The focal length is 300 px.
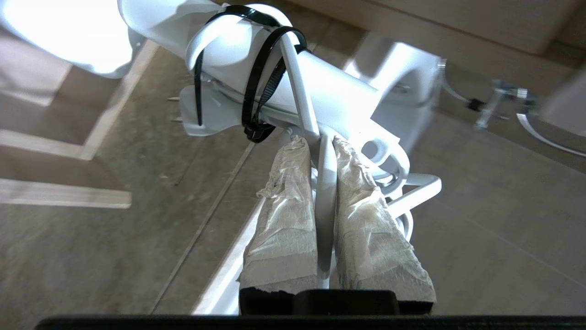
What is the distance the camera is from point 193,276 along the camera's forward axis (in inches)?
16.77

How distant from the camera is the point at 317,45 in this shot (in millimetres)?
402

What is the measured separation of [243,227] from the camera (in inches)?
16.19

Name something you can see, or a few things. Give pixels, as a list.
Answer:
- hair dryer (284, 78)

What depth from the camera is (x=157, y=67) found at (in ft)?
1.721
